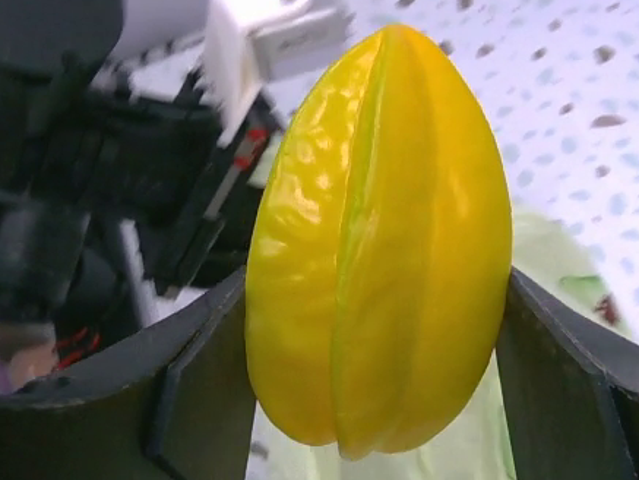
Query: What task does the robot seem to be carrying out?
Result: Picking up or moving an object
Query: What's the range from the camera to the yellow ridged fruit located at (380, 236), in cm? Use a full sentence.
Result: The depth at the yellow ridged fruit located at (380, 236) is 10.7 cm.
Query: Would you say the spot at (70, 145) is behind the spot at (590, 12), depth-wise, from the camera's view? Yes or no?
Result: no
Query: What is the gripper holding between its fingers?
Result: A yellow ridged fruit, possibly fake
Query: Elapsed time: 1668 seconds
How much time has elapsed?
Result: 1668 seconds
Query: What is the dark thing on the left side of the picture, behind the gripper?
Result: Blurry black machinery, likely a robot arm
